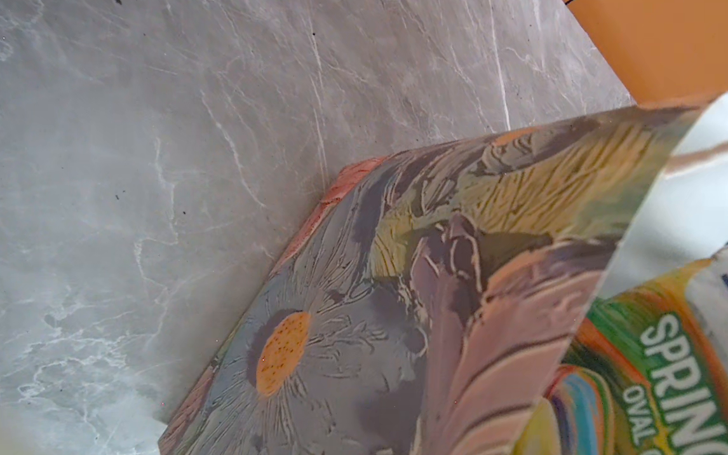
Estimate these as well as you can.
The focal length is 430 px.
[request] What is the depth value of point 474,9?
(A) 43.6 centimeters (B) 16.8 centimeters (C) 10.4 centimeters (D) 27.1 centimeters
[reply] (A) 43.6 centimeters
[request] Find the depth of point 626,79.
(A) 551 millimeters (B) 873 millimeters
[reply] (A) 551 millimeters
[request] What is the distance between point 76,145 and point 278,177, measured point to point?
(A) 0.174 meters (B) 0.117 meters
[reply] (B) 0.117 meters
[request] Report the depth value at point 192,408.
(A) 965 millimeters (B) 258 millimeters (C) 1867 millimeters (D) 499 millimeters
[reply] (B) 258 millimeters
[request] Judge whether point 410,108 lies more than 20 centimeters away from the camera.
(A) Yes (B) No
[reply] (A) Yes
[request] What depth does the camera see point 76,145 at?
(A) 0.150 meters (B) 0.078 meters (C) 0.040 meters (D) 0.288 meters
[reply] (D) 0.288 meters
